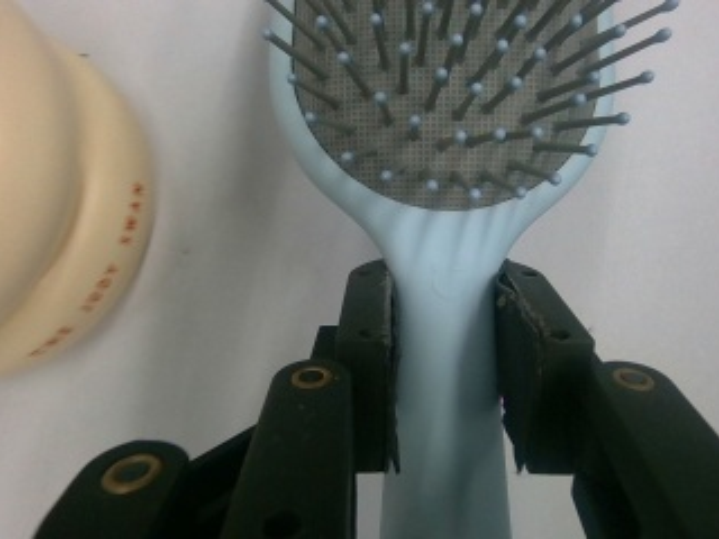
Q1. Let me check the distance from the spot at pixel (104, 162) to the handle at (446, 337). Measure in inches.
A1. 4.0

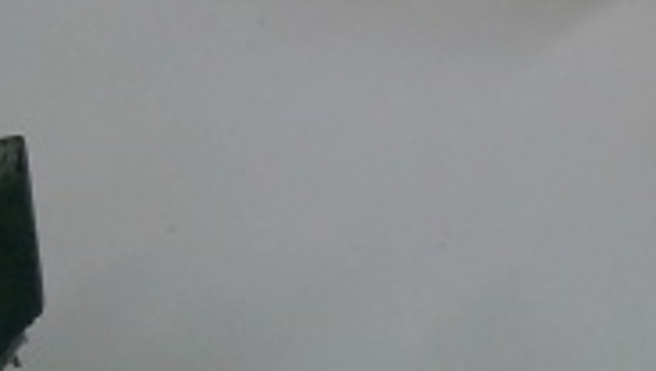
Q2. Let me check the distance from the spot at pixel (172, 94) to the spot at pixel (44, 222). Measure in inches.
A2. 2.5

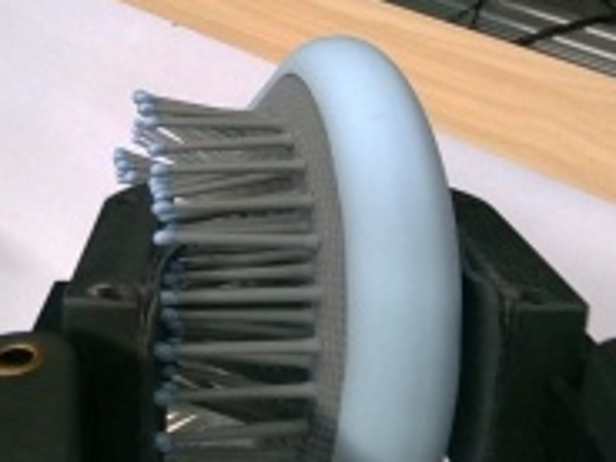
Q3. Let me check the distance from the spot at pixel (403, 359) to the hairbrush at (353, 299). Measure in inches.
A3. 0.3

